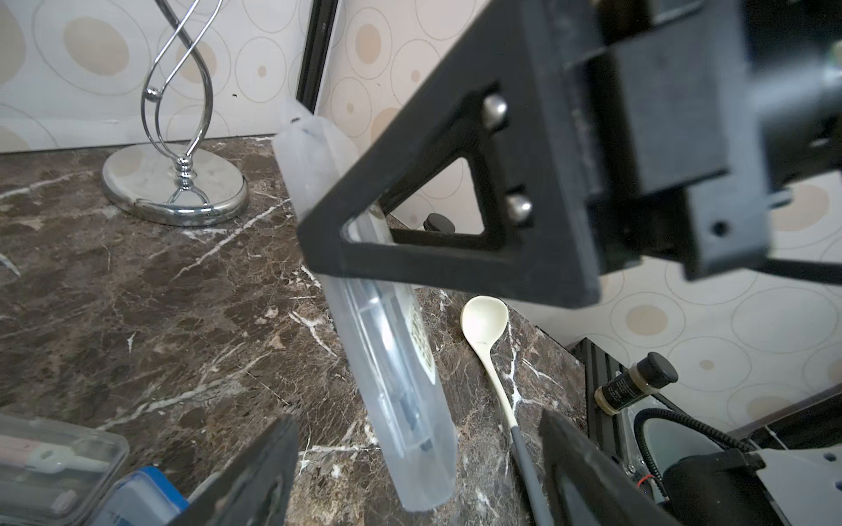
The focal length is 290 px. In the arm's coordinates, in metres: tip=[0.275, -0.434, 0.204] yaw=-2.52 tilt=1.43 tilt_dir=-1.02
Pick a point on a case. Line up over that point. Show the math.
Case: at (387, 356)
Going straight down, the gripper lands at: (417, 429)
Error right in the image ≈ -0.015 m
Error up in the image ≈ 0.017 m
Image right, in the arm's axes = (cos(yaw), sin(yaw)) = (cos(-2.52), sin(-2.52)) = (-0.813, -0.582)
Image up, in the arm's axes = (-sin(yaw), cos(yaw)) = (0.582, -0.813)
Move = error right × image right + error up × image up = -0.015 × (-0.813, -0.582) + 0.017 × (0.582, -0.813) = (0.022, -0.005) m
New position = tip + move = (0.275, -0.434) + (0.022, -0.005) = (0.297, -0.439) m
Distance to move = √(0.022² + (-0.005)²) = 0.023 m
Lined up already (within 0.02 m)? 0.023 ≥ 0.02, so no
